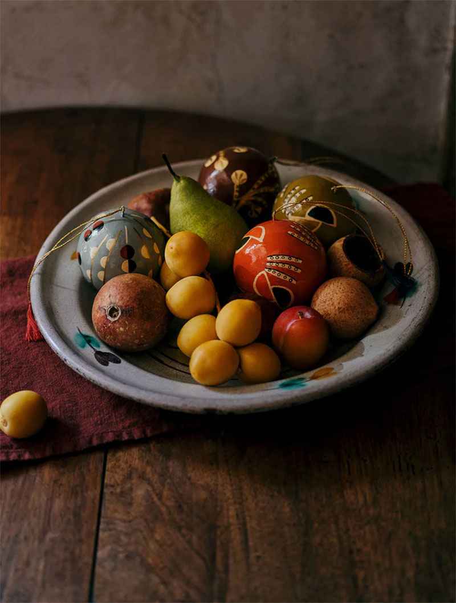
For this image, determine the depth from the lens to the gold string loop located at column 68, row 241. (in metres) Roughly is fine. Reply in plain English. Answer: The distance from the camera to the gold string loop located at column 68, row 241 is 0.73 m.
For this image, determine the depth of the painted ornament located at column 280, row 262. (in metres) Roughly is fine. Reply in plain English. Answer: The distance from the camera to the painted ornament located at column 280, row 262 is 0.68 m.
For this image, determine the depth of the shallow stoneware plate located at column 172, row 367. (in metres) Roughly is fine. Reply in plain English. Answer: The distance from the camera to the shallow stoneware plate located at column 172, row 367 is 0.66 m.
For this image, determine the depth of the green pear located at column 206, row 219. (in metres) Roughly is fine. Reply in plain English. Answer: The distance from the camera to the green pear located at column 206, row 219 is 0.72 m.
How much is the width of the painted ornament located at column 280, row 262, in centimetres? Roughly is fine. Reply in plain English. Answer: The span of the painted ornament located at column 280, row 262 from edge to edge is 7 cm.
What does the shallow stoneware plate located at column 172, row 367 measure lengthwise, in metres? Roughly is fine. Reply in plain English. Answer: Based on the photo, the length of the shallow stoneware plate located at column 172, row 367 is estimated at 0.30 m.
